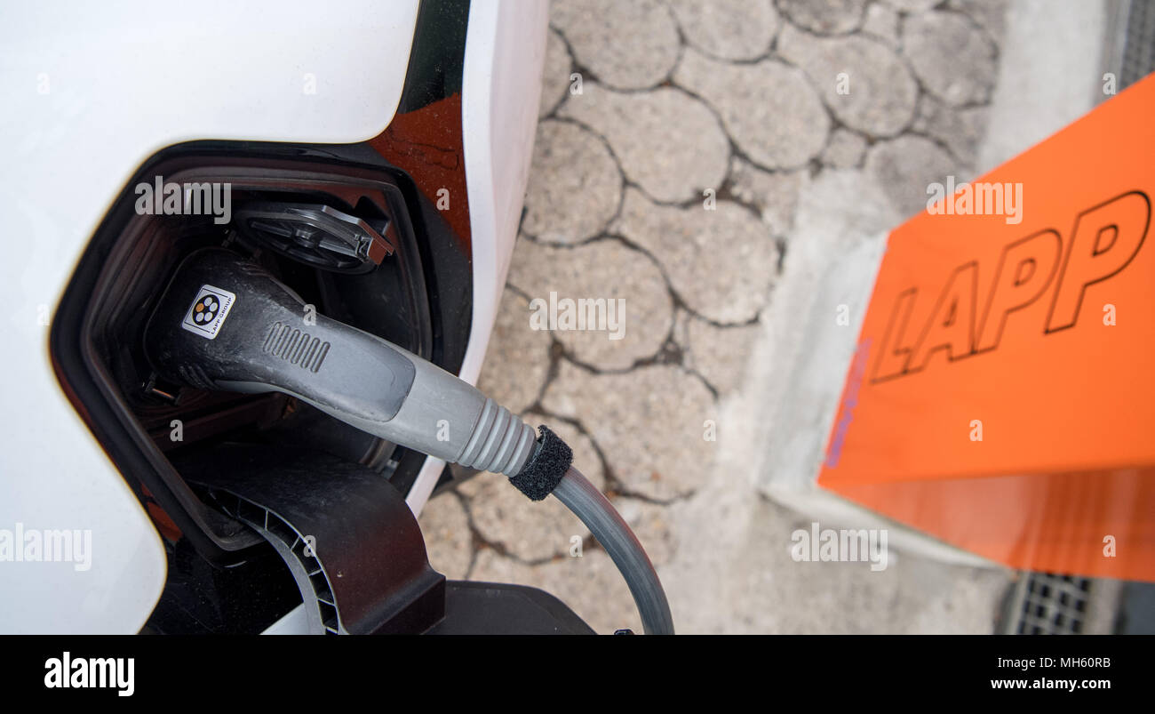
74 millimeters of clearance, enough for the round paving stone at (569, 184)? (Y/N)
=> N.
What distance is the round paving stone at (569, 184) from the camera at (millimeters)?
=> 1179
